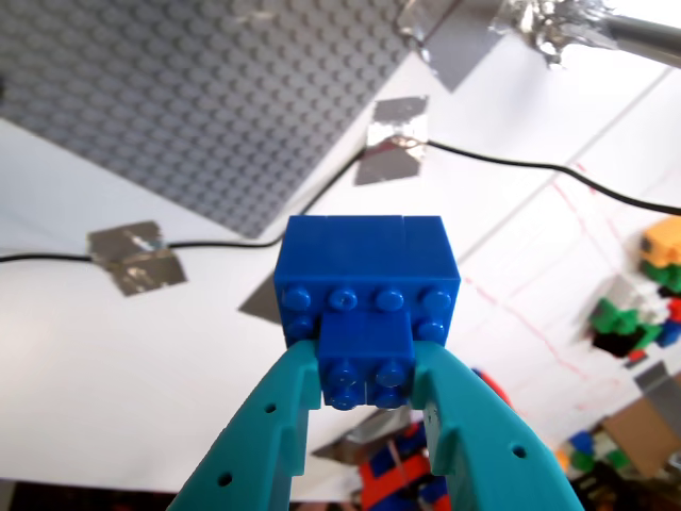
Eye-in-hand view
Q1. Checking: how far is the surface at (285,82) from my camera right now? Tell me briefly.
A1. The z-distance from the camera to the surface at (285,82) is 6.8 in.

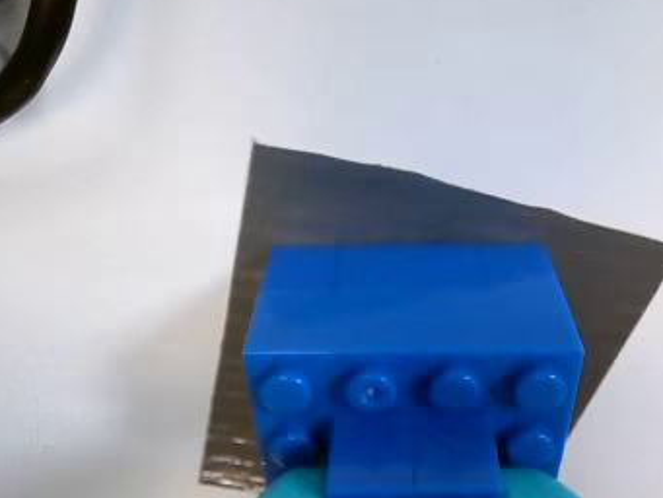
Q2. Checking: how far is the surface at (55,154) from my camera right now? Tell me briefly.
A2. The z-distance from the camera to the surface at (55,154) is 3.0 in.

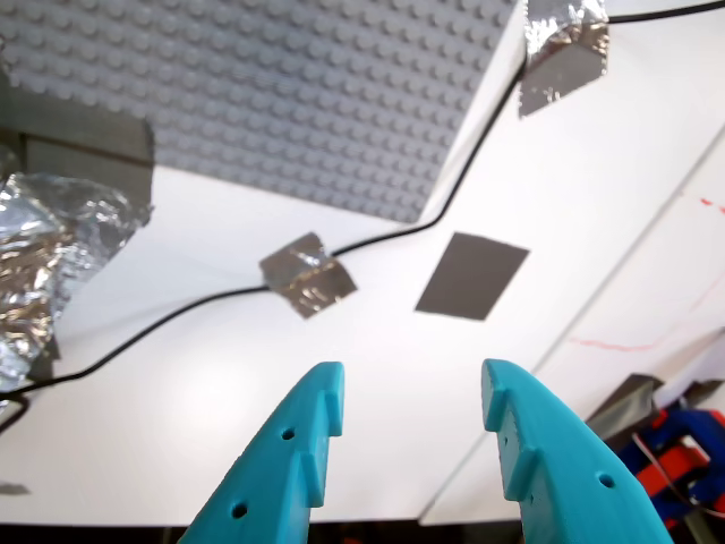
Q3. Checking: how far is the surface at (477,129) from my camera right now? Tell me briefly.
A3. The z-distance from the camera to the surface at (477,129) is 7.1 in.

